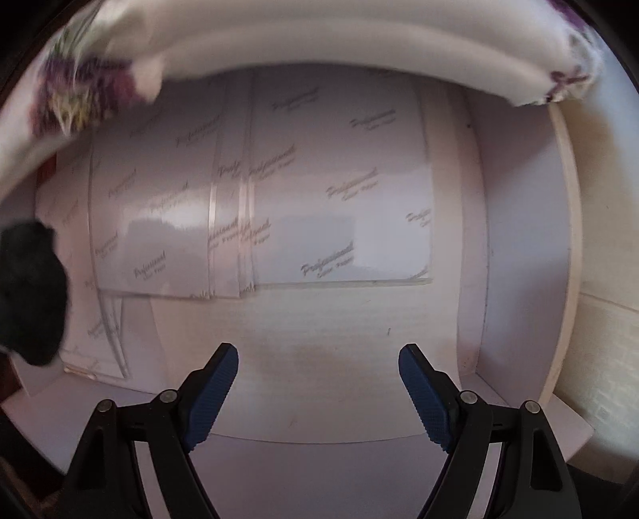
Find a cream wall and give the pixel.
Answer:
(599,239)

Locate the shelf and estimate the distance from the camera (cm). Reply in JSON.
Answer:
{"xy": [319, 319], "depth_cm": 21.5}

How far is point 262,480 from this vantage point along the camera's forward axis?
0.14m

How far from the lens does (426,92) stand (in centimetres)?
17.8

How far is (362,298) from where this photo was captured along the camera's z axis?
0.703 ft

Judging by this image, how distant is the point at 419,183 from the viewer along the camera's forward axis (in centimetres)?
19.8

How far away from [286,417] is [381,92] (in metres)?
0.33

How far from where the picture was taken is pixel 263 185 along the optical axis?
0.644ft

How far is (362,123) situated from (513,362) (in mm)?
272

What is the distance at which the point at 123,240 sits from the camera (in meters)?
0.19

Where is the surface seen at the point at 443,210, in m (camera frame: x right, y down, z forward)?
(0.117, -0.058, 0.203)

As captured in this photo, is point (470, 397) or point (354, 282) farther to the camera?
point (354, 282)

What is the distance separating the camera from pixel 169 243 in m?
0.20

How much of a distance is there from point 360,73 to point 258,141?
0.12m

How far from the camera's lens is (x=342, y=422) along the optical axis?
21.3 cm

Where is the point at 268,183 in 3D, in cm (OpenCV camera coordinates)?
(-4.2, -7.6, 19.6)

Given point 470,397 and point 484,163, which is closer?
point 470,397
